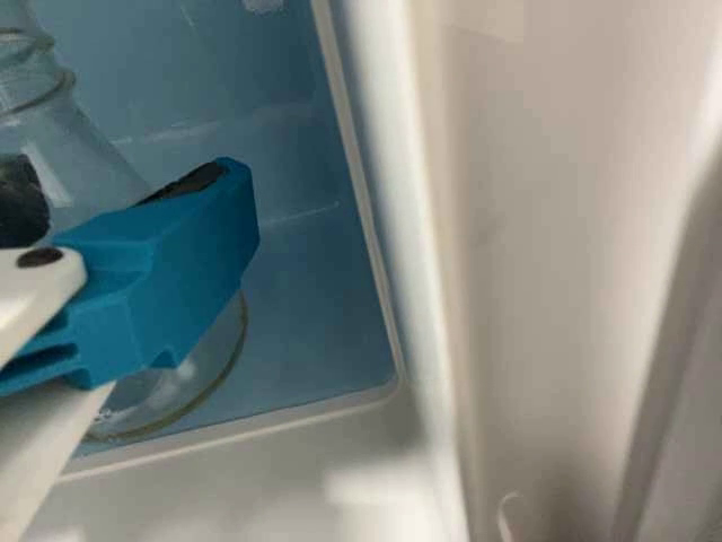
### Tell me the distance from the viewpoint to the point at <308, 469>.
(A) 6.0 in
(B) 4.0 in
(A)

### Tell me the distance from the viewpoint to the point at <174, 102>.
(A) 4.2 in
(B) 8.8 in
(B)

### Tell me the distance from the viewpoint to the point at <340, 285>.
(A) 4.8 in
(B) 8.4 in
(B)

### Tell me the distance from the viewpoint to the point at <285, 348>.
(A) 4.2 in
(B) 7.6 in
(B)

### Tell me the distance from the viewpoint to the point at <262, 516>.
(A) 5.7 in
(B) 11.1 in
(A)

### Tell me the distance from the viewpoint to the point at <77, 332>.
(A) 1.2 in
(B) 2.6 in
(B)

